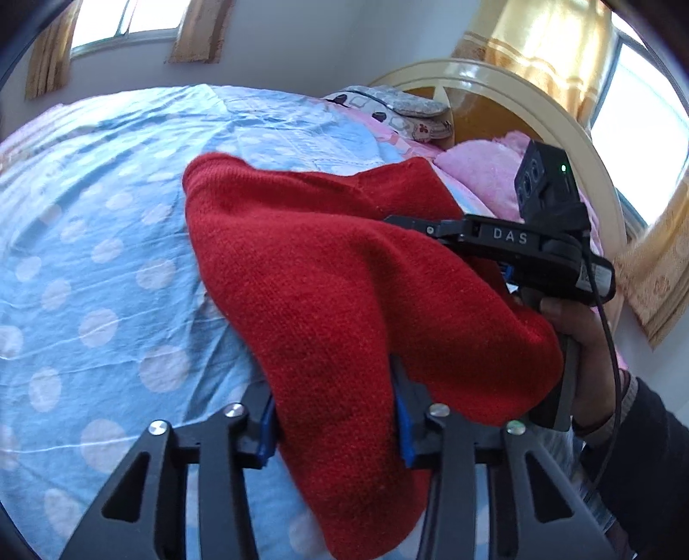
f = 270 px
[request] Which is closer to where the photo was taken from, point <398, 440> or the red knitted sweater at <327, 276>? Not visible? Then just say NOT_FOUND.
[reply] point <398, 440>
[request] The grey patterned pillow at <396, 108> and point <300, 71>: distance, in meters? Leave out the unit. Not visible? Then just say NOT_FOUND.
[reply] 1.129
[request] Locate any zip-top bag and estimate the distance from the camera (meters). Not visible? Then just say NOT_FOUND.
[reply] NOT_FOUND
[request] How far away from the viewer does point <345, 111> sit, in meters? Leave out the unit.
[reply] 0.852
